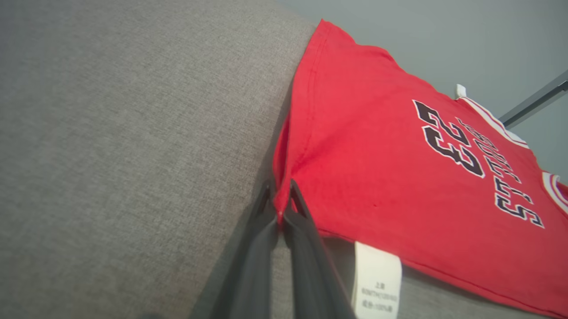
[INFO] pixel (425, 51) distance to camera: 55.2 cm
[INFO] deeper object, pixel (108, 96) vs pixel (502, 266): pixel (502, 266)
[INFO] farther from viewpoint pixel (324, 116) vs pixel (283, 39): pixel (283, 39)
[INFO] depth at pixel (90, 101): 12.0 cm
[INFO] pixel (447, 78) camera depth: 58.5 cm
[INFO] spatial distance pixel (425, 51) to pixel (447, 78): 10.8 cm
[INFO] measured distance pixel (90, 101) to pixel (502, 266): 29.2 cm
